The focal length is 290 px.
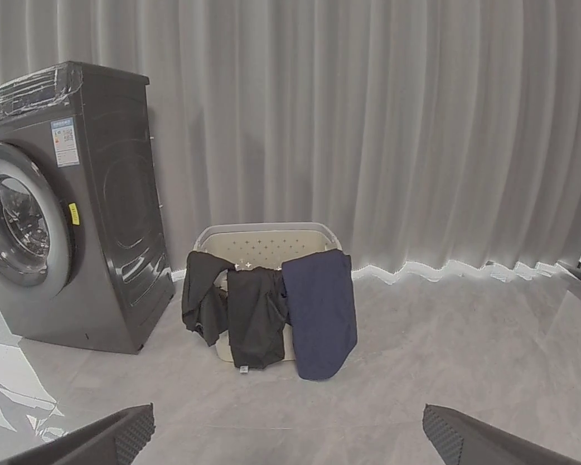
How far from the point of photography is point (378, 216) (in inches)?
48.59

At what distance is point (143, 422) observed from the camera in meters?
0.088

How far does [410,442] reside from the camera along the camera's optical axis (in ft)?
1.827

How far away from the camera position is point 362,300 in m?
1.127

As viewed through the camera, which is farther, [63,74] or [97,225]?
[97,225]

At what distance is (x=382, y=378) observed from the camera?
2.471ft

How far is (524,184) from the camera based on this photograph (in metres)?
1.167

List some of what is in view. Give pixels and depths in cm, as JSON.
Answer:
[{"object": "basket", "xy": [264, 240], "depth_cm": 92.4}, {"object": "machine", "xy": [57, 204], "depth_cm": 58.1}]

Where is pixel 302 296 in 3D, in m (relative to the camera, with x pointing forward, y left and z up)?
(0.678, -0.029, -0.151)

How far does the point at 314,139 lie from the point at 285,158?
0.143 metres

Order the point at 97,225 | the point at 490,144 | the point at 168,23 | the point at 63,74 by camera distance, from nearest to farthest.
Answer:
the point at 63,74, the point at 97,225, the point at 168,23, the point at 490,144

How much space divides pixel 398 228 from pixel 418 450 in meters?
0.882

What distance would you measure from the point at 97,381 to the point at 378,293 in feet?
3.547

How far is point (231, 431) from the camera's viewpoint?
23.38 inches

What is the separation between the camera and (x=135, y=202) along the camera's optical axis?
0.836 meters

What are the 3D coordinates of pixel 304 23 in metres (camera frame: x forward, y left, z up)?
(0.952, -0.056, 0.770)

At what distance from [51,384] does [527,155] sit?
2.061m

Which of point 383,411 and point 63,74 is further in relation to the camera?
point 383,411
